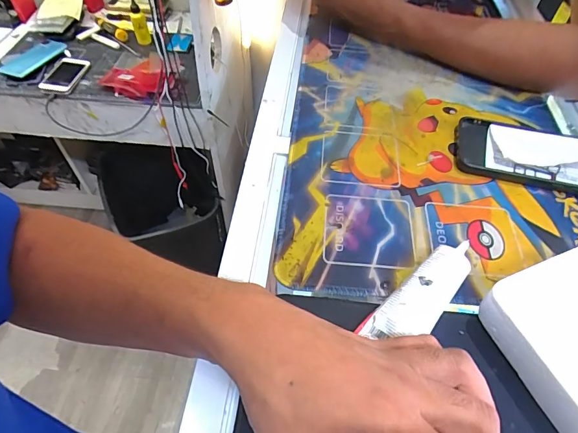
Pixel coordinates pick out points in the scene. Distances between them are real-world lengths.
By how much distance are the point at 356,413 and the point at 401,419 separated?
0.022 m

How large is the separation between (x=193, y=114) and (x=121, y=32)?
358 millimetres

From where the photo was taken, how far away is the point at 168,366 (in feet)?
4.167

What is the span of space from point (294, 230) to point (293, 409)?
167mm

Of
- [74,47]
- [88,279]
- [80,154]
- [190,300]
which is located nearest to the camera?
[190,300]

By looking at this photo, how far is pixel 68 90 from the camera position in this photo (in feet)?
2.975

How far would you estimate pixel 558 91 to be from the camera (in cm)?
43.6

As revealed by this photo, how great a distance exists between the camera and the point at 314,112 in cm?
44.5

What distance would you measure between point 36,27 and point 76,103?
30.2cm

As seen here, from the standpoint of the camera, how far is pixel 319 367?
200mm

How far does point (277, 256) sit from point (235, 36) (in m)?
0.999

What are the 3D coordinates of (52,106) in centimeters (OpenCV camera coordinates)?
(-54.5, -25.4, 91.6)

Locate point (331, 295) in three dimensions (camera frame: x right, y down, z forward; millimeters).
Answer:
(34, 62, 301)

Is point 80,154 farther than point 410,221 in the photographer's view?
Yes

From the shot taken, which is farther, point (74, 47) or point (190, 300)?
point (74, 47)

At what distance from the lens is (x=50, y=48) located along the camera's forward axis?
3.281ft

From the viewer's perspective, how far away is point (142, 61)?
3.314ft

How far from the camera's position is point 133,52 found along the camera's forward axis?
40.57 inches

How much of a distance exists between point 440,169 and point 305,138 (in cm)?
14.4

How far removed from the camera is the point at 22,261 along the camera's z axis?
0.949 feet

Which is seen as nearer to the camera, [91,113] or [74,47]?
[91,113]

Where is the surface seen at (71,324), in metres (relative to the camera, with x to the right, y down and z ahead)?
(-0.161, 0.080, 0.294)

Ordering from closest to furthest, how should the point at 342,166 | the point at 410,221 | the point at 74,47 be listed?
1. the point at 410,221
2. the point at 342,166
3. the point at 74,47
